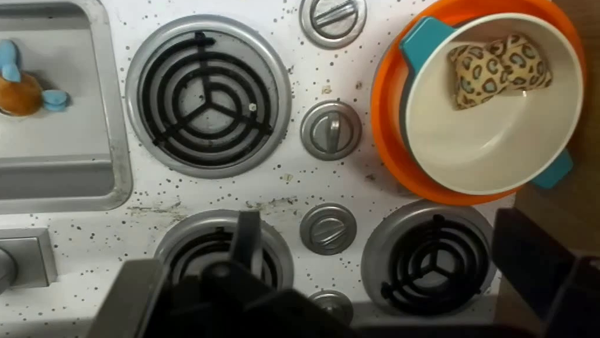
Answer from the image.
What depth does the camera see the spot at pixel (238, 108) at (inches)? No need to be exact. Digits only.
14
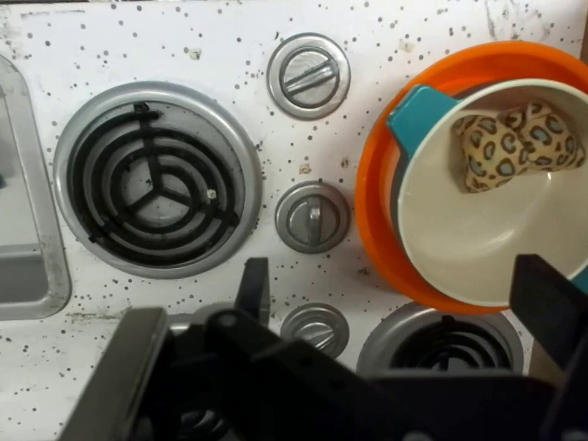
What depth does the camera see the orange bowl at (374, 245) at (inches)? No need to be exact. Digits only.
10
